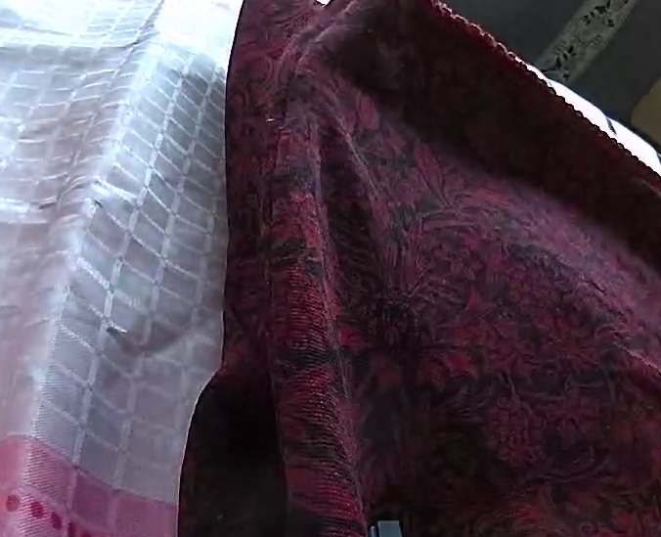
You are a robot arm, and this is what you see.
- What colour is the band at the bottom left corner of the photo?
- The band is pink.
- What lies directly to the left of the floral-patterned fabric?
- A pale checked cloth
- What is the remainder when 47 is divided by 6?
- The remainder is 5.
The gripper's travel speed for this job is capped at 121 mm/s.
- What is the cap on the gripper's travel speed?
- 121 mm/s
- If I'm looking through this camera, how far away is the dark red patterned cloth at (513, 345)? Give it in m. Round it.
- The depth at the dark red patterned cloth at (513, 345) is 0.16 meters.
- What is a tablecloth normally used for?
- It is used to cover and protect a table.
